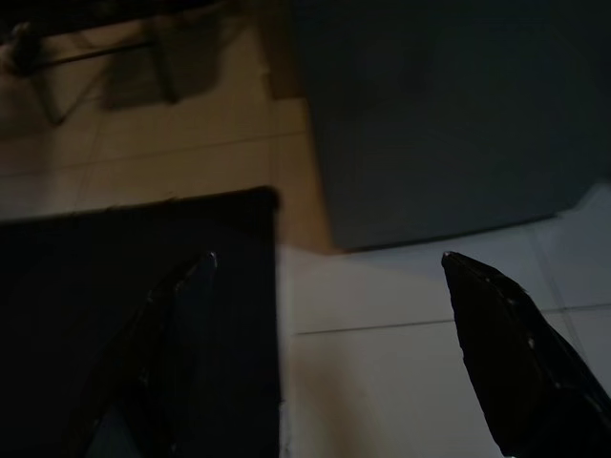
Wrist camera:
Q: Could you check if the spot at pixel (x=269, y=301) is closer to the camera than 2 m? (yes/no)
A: Yes.
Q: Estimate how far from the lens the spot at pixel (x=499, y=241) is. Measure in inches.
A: 34.3 in.
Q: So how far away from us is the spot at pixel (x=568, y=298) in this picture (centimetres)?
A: 79.2 cm.
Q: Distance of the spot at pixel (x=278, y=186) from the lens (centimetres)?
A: 102.1 cm.
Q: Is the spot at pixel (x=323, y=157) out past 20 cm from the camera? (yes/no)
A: Yes.
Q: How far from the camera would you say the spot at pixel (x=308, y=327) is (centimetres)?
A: 82.6 cm.
